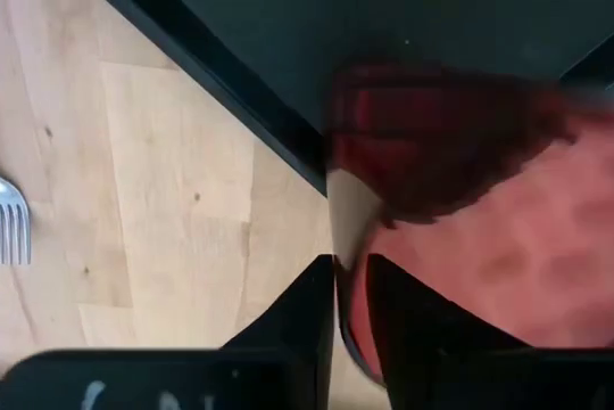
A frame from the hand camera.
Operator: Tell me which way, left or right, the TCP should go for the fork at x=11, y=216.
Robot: Relative to my fingers, the fork at x=11, y=216 is on my left.
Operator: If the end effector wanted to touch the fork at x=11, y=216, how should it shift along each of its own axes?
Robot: Using the gripper's own axes, the move from the fingertips to the fork at x=11, y=216 is 22.7 centimetres left, 3.8 centimetres down and 14.4 centimetres forward.
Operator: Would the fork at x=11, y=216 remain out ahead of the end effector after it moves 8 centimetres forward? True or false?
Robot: true
